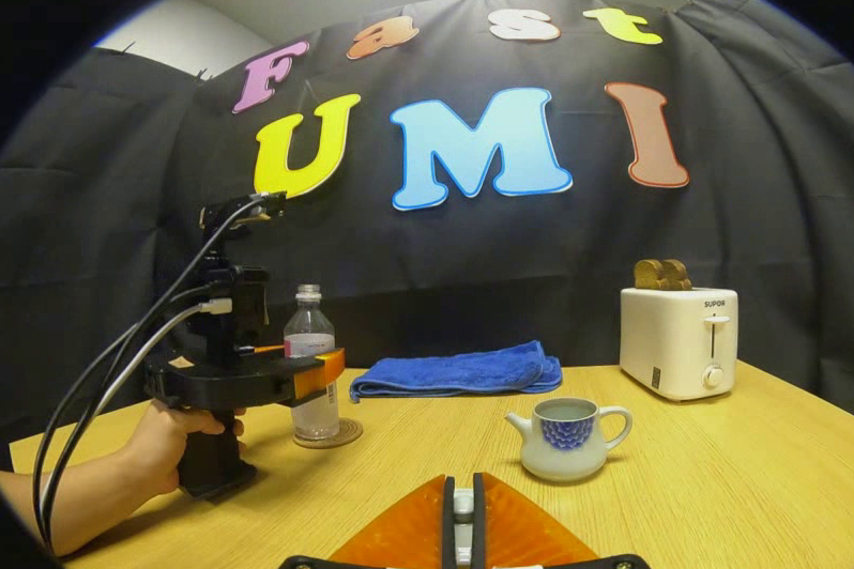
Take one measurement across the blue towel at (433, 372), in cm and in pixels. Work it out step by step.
True span ≈ 35.0 cm
Opposite edges: (359, 376), (559, 366)
Span in the image = √((559 − 359)² + (376 − 366)²) = 200 px
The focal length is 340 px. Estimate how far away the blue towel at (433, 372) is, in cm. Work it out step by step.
Distance = focal length × true span / span in the image = 340 × 35.0 / 200 = 59.5 cm
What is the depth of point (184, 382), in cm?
17.7
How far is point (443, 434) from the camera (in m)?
0.39
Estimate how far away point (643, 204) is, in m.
0.57
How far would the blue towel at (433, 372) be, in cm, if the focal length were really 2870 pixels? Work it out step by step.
Distance = focal length × true span / span in the image = 2870 × 35.0 / 200 = 502.2 cm
